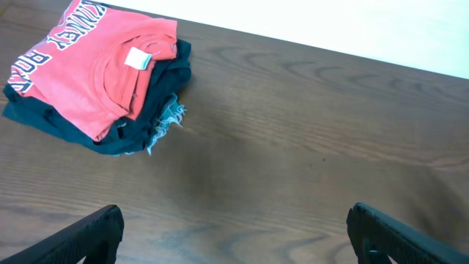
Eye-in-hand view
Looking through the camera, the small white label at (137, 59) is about 39.6 cm away.
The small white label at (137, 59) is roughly 3.6 cm across.
